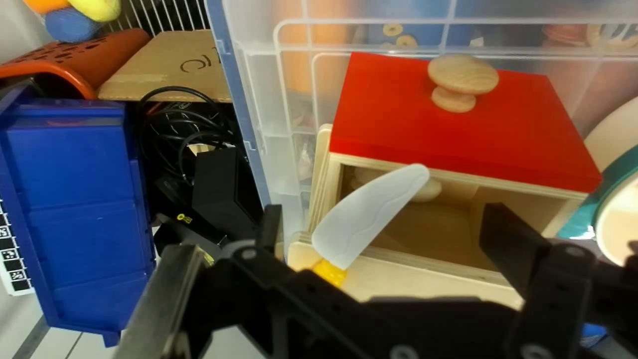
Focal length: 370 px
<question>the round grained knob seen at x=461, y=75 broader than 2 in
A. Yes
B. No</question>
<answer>B.</answer>
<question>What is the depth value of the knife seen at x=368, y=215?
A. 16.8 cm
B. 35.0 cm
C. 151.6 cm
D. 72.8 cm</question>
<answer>A.</answer>
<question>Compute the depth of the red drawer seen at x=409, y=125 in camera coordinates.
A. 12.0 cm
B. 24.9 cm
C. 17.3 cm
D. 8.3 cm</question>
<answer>C.</answer>
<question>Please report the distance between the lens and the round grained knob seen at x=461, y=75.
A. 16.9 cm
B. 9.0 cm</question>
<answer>A.</answer>
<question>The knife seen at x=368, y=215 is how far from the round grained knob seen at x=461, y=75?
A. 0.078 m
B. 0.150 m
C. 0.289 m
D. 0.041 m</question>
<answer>A.</answer>
